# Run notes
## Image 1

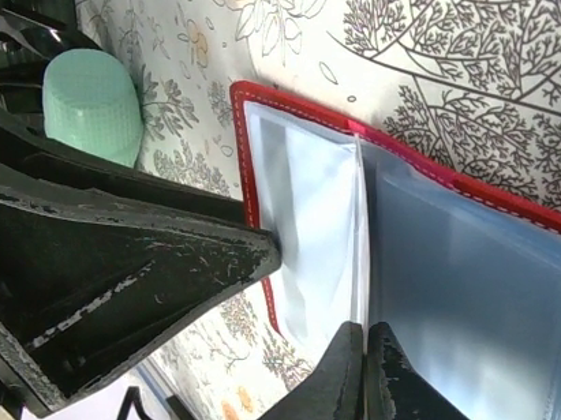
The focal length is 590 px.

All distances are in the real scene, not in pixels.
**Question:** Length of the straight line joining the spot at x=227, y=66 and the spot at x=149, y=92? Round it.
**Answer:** 0.10 metres

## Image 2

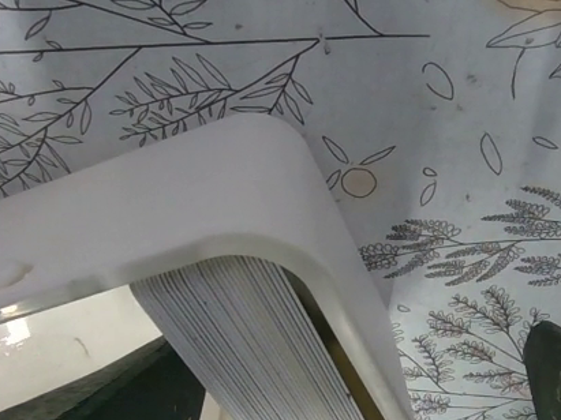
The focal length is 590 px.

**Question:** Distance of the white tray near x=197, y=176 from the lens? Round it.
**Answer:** 0.12 metres

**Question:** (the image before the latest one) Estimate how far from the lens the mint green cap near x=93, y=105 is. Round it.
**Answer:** 0.29 metres

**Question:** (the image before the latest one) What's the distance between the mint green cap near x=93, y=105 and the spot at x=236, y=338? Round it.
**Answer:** 0.13 metres

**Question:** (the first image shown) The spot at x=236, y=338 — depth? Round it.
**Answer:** 0.32 metres

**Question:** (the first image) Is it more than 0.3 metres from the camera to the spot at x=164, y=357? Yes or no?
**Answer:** yes

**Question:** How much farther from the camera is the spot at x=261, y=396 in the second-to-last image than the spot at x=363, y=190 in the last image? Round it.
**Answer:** 0.16 metres

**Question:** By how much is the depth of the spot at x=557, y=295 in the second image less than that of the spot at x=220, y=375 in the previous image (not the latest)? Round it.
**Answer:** 0.21 metres

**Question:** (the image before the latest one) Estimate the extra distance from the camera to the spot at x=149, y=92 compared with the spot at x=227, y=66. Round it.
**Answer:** 0.09 metres

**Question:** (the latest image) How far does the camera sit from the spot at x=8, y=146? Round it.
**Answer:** 0.16 metres

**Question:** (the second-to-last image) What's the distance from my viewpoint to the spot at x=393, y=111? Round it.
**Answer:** 0.14 metres

